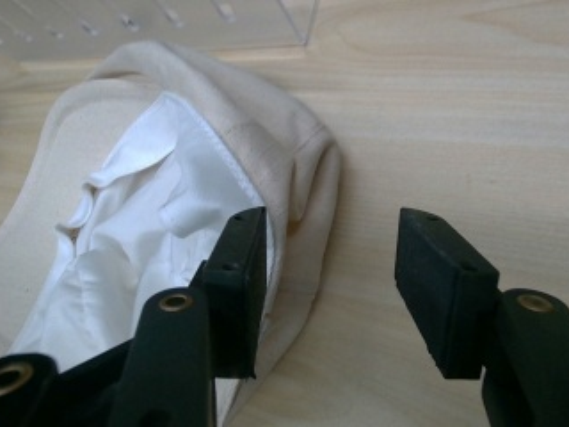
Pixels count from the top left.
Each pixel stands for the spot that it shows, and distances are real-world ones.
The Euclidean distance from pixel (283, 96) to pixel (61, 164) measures 17.7 centimetres.
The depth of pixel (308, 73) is 22.2 centimetres.
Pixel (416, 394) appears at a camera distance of 16.0 centimetres.
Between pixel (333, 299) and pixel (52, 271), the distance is 19.4 centimetres.
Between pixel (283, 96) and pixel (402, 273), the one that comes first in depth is pixel (402, 273).
